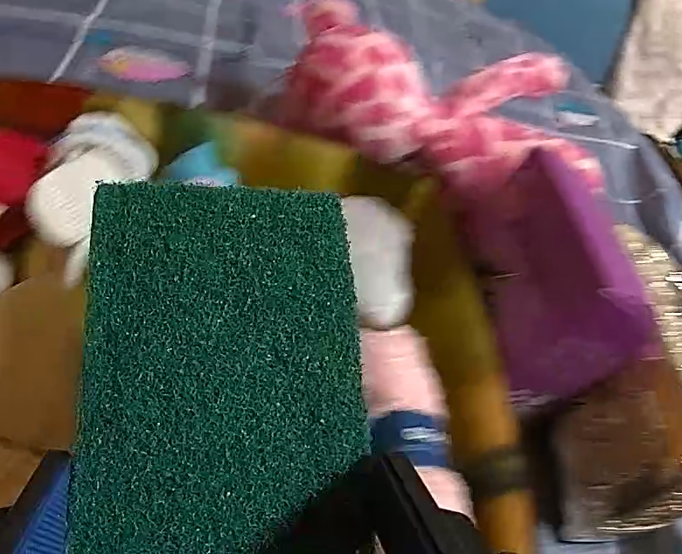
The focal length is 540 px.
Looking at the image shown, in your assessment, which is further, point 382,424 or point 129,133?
point 129,133

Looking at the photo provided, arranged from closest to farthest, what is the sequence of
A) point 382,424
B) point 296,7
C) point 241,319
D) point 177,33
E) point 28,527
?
point 28,527, point 241,319, point 382,424, point 177,33, point 296,7

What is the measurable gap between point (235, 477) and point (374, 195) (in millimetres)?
239

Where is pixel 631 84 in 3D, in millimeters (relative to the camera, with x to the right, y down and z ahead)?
(733, -467, 1119)

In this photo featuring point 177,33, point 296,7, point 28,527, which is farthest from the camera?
point 296,7

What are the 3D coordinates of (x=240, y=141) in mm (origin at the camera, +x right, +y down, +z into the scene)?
(-53, -76, 287)

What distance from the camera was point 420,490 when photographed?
97 mm

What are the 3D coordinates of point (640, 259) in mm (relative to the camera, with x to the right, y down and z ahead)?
(174, -13, 274)

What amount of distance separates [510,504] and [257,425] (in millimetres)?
138

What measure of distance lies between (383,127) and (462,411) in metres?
0.167

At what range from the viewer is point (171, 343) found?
0.374 feet

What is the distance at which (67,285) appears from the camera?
192mm

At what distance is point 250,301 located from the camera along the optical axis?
12.4 centimetres

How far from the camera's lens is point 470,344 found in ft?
0.843

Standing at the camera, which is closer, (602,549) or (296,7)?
(602,549)

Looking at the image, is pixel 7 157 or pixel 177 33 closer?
pixel 7 157

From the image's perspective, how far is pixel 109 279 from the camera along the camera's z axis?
11.6cm

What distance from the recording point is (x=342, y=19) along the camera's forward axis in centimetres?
31.3

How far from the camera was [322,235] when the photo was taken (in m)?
0.140

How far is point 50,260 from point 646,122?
137.1cm

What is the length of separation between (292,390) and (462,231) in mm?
200

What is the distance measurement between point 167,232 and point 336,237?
0.044 m

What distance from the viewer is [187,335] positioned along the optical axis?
116 mm
